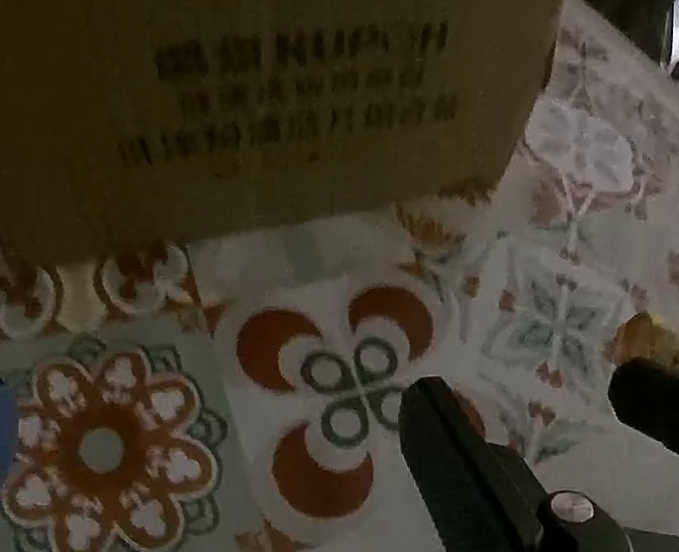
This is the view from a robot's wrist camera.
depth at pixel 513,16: 205 millimeters
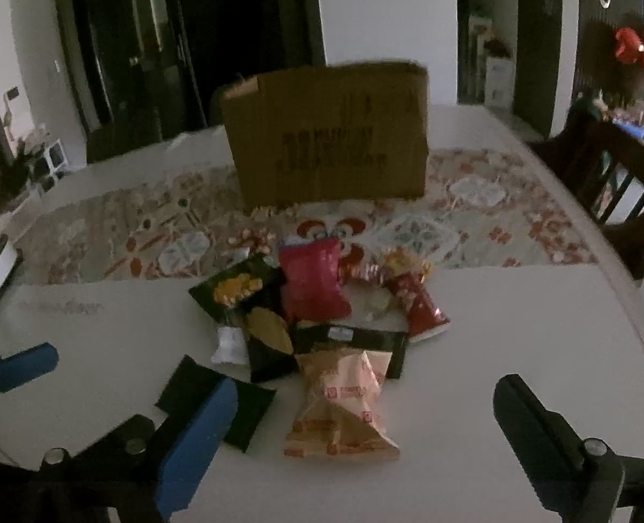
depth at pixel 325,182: 390 millimeters
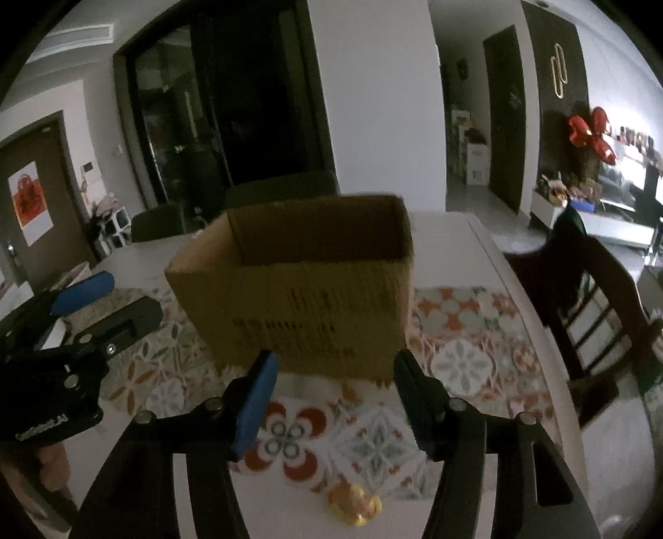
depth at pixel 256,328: 230 millimeters
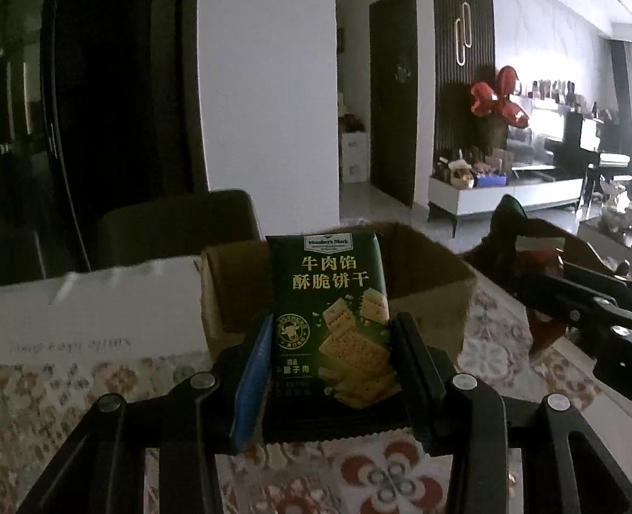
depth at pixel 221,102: 1179 millimeters
